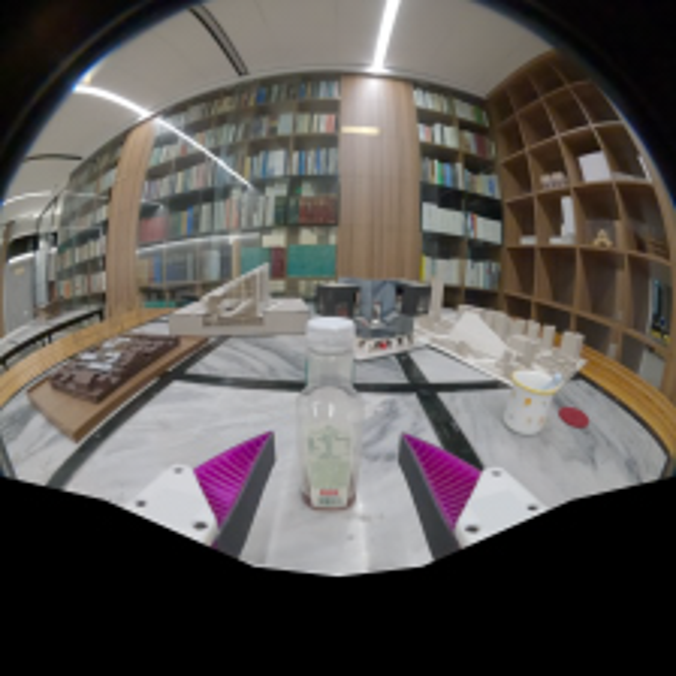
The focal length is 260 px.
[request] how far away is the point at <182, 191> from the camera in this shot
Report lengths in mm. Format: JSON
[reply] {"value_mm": 2066}
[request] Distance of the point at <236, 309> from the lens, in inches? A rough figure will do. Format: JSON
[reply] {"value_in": 36}
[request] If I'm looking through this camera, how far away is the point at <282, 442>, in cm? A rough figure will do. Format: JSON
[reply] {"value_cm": 37}
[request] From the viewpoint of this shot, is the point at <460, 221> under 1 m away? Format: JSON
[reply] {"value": false}
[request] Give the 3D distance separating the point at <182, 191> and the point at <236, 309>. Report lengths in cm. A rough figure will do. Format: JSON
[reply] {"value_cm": 221}
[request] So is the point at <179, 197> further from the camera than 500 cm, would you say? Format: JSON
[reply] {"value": false}
